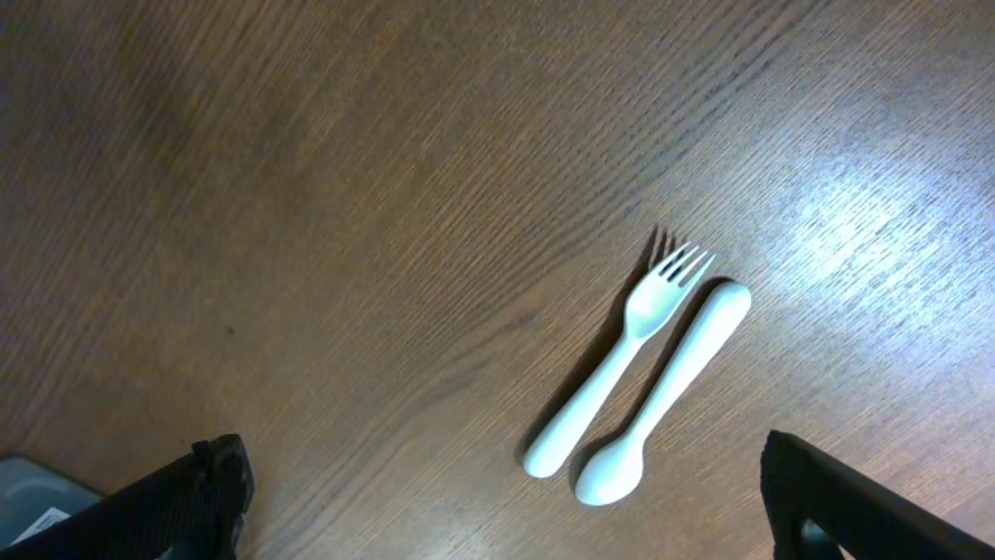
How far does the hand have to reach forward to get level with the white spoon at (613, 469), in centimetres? 14.6 centimetres.
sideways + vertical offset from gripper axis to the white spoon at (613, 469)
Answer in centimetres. Right: 6.8 centimetres; down: 14.8 centimetres.
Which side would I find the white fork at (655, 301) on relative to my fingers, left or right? Right.
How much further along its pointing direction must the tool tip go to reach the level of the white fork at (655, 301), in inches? 6.1 inches.
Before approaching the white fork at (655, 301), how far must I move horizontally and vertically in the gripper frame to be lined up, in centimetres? Right: 8.1 centimetres; down: 4.5 centimetres.
